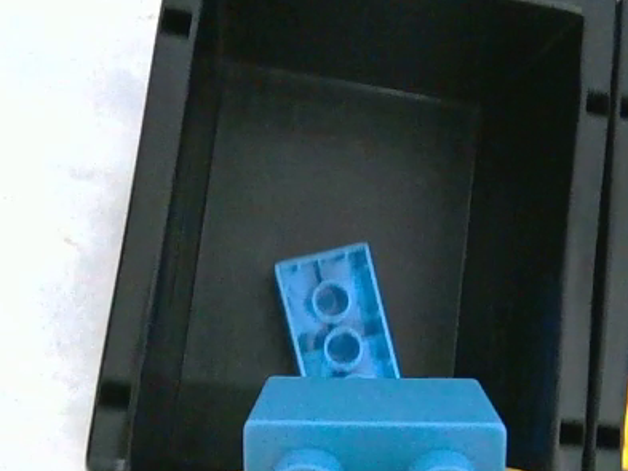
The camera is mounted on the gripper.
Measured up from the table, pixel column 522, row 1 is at 0.08 metres.
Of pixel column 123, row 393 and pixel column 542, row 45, pixel column 123, row 393 is higher.
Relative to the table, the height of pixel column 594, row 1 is 0.08 metres.
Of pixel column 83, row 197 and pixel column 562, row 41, pixel column 562, row 41 is higher.
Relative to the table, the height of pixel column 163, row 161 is 0.08 metres.
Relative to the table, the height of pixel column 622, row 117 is 0.08 metres.
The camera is 0.23 metres above the table.
